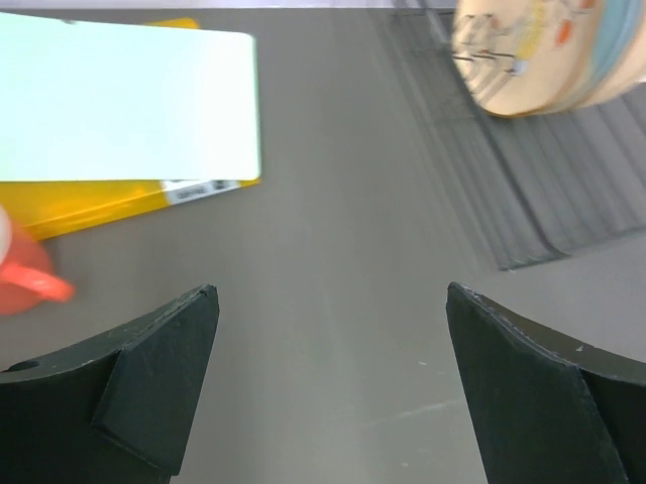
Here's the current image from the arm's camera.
Estimate how far from the lens the plates at x=534, y=59 is.
A. 82.7 cm
B. 40.4 cm

B. 40.4 cm

Estimate how far from the lens the surface at x=604, y=248 is.
A. 48.1 cm
B. 30.7 cm

A. 48.1 cm

Estimate how far from the lens the surface at x=110, y=152 is.
A. 23.1 cm
B. 39.1 cm
C. 66.1 cm
D. 13.6 cm

B. 39.1 cm

Estimate how far from the lens the surface at x=545, y=159 is.
A. 24.5 cm
B. 51.0 cm

B. 51.0 cm

Estimate how far from the lens the surface at x=102, y=433 is.
A. 7.6 cm
B. 11.8 cm
C. 18.5 cm

A. 7.6 cm

